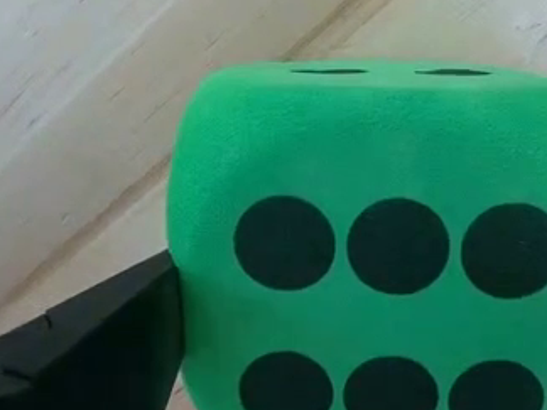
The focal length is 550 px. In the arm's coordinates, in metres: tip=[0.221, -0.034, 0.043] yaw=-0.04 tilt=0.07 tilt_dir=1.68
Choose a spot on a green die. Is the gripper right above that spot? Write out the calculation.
Green die: at (392, 225)
Spot straight below the gripper: (389, 265)
Error right in the image ≈ -0.001 m
Error up in the image ≈ 0.016 m
Image right, in the arm's axes = (cos(yaw), sin(yaw)) = (cos(-0.04), sin(-0.04)) = (0.999, -0.040)
Image up, in the arm's axes = (-sin(yaw), cos(yaw)) = (0.040, 0.999)
Move = error right * image right + error up * image up = -0.001 * (0.999, -0.040) + 0.016 * (0.040, 0.999) = (0.000, 0.016) m
Goal = tip + move = (0.221, -0.034) + (0.000, 0.016) = (0.221, -0.018) m
Length of the move = sqrt(0.000^2 + 0.016^2) = 0.016 m
Lined up (within 0.02 m)? 0.016 < 0.02, so yes
